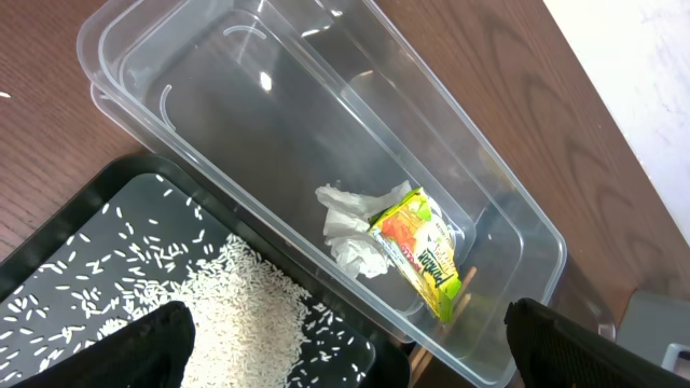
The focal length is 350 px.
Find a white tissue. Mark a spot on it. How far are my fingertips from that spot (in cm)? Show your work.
Where the fingertips would meet: at (344, 318), depth ≈ 9.5 cm
White tissue: at (360, 259), depth ≈ 26.4 cm
Ahead = object depth - fingertip depth = 26.4 - 9.5 = 16.9 cm
Right of the fingertips ≈ 1.1 cm
Down from the fingertips ≈ 1.5 cm
Distance = √(ahead² + right² + down²) = √(16.9² + 1.1² + 1.5²) = 17.0 cm
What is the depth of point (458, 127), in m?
0.237
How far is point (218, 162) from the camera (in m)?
0.255
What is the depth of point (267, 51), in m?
0.271
